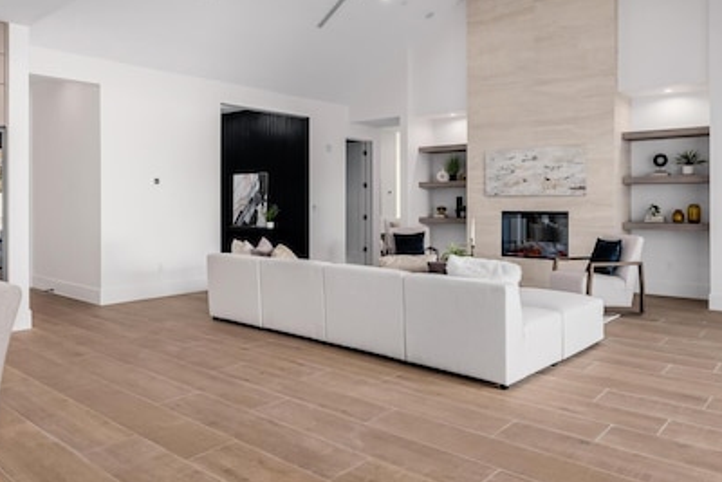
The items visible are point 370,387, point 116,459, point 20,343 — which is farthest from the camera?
point 20,343

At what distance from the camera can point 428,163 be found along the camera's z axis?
951cm

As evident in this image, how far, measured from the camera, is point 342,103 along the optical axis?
980 centimetres

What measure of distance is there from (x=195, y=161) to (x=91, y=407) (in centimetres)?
489

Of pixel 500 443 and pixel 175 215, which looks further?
pixel 175 215

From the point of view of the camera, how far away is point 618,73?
713 centimetres

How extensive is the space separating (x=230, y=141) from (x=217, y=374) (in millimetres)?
7236

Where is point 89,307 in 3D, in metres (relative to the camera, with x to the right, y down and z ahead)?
(-3.03, 0.73, 6.87)

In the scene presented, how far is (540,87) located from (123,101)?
519 centimetres

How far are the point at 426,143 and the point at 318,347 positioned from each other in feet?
17.5

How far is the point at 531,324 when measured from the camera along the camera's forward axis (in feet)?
12.9

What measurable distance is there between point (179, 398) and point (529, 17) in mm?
6487

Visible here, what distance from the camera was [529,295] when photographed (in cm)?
475

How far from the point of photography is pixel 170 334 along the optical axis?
5403 mm

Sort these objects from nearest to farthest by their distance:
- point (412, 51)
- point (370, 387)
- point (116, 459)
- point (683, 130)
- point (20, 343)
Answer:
point (116, 459)
point (370, 387)
point (20, 343)
point (683, 130)
point (412, 51)

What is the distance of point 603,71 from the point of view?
23.4 ft

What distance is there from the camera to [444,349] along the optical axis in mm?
3980

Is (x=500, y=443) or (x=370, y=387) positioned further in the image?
(x=370, y=387)

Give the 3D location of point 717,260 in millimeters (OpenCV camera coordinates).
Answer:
(3799, 206, 6307)

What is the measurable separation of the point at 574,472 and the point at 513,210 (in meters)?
5.65

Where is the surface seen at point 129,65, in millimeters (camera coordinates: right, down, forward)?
(-2770, -2103, 7156)

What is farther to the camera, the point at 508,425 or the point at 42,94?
the point at 42,94

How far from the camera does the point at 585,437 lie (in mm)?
3006
